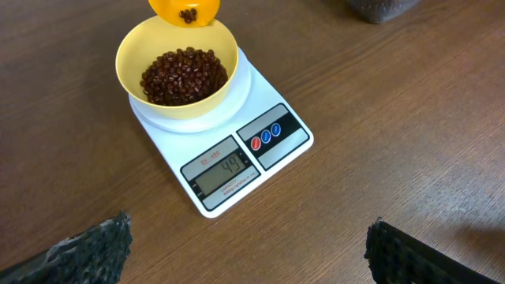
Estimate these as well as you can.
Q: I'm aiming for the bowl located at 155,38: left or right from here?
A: left
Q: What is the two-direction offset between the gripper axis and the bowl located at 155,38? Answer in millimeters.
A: left: 108 millimeters, up: 52 millimeters
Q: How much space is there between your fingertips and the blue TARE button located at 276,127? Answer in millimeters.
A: 211 millimeters
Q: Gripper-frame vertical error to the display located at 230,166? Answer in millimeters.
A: down: 73 millimeters
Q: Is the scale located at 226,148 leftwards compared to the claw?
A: yes
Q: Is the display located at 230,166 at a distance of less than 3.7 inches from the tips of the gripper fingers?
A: no
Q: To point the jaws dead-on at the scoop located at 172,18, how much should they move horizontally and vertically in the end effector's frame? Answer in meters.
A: left: 0.076 meters, up: 0.071 meters
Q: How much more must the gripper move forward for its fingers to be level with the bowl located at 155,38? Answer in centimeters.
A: 23.2 centimeters
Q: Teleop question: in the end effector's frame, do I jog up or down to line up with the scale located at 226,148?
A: down
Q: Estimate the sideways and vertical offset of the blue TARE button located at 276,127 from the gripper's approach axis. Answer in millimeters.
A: right: 28 millimeters, down: 43 millimeters
